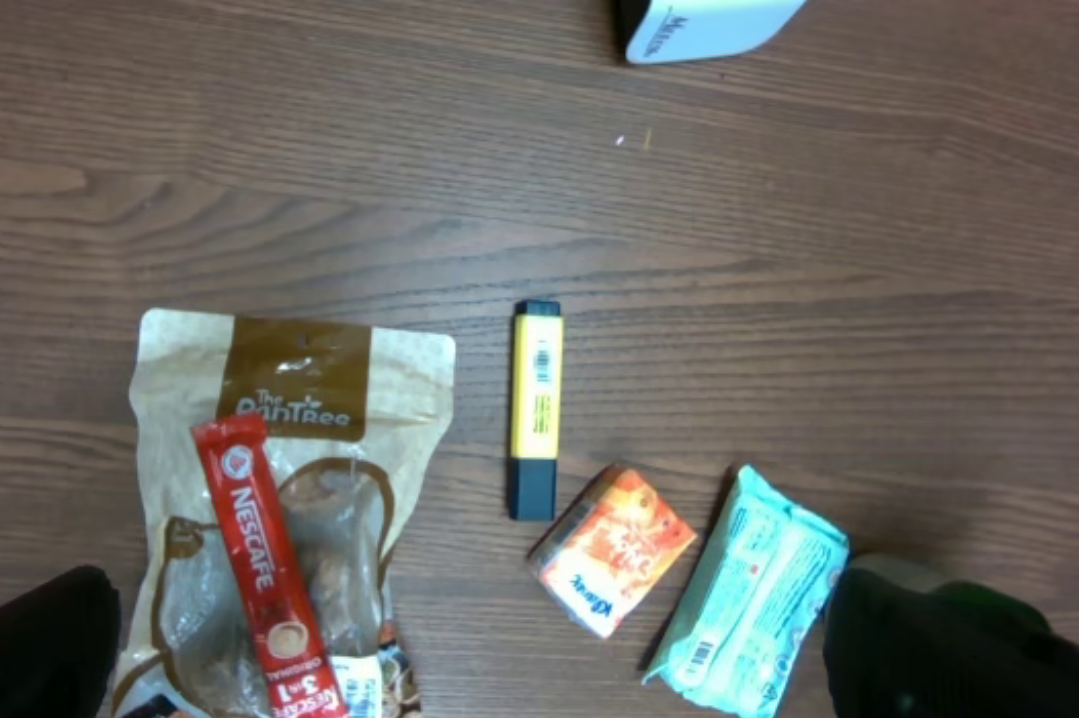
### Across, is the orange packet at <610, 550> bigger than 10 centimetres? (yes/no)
No.

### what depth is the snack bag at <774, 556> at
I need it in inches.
14.2 inches.

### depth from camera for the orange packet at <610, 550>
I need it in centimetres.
34.4 centimetres.

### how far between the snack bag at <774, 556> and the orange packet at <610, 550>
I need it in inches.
3.7 inches.

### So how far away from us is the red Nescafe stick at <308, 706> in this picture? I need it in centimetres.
30.7 centimetres.

